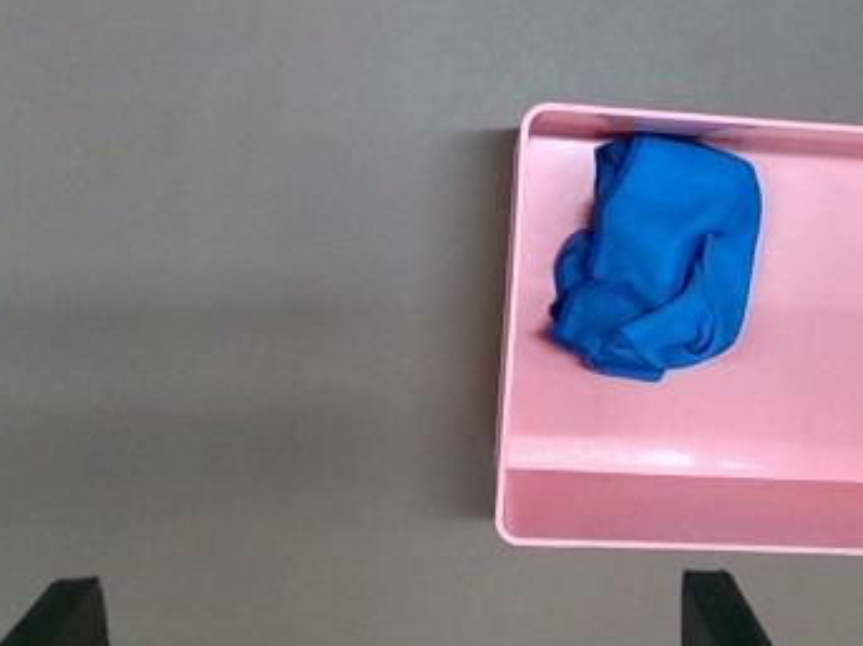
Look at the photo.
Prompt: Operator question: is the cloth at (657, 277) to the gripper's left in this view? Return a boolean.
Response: false

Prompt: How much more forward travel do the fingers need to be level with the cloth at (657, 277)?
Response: 41.9 cm

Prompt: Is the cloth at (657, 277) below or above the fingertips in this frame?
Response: above

